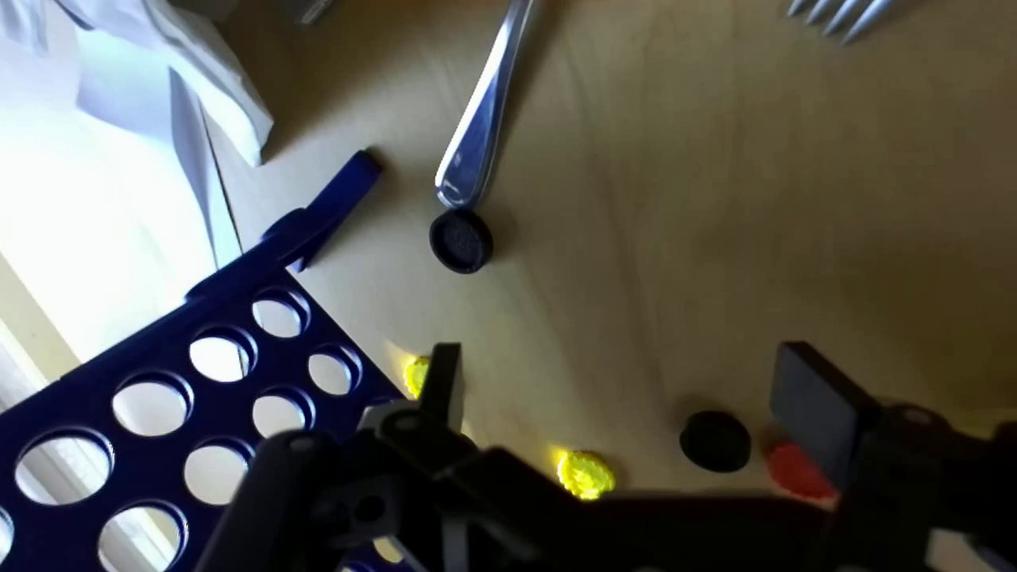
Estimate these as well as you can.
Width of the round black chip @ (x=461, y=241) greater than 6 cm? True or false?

false

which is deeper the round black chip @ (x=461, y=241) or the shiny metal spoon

round black chip

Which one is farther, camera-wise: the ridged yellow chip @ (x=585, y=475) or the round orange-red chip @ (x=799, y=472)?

ridged yellow chip

